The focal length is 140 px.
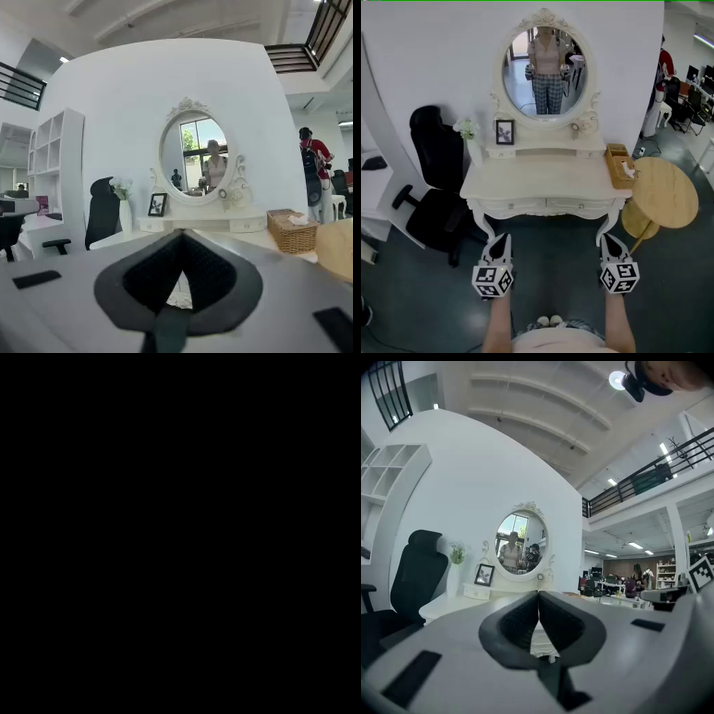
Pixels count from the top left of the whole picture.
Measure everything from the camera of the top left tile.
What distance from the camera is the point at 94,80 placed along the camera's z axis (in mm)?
1393

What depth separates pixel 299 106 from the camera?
2.231 meters

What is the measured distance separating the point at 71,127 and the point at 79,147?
0.237 meters

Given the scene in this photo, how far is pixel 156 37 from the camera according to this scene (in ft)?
8.215

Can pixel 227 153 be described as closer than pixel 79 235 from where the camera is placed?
Yes

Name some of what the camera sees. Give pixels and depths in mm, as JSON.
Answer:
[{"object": "dressing table", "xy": [201, 227], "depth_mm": 776}]

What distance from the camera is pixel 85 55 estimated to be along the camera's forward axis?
158.3 centimetres

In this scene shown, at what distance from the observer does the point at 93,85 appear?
1.393 m

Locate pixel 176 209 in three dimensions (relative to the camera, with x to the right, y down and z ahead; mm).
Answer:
(2, 218, 921)

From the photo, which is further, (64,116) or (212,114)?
(64,116)

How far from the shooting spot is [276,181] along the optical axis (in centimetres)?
70.5

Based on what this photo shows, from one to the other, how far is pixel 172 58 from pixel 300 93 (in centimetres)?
242.0

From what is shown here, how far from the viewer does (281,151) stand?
0.695m

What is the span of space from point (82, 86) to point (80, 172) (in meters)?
1.202

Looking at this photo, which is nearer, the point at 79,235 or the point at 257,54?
the point at 257,54

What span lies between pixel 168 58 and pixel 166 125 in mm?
678

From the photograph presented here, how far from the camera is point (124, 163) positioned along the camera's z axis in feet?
3.772

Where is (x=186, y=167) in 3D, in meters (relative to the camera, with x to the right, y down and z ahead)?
(0.065, -0.059, 0.936)
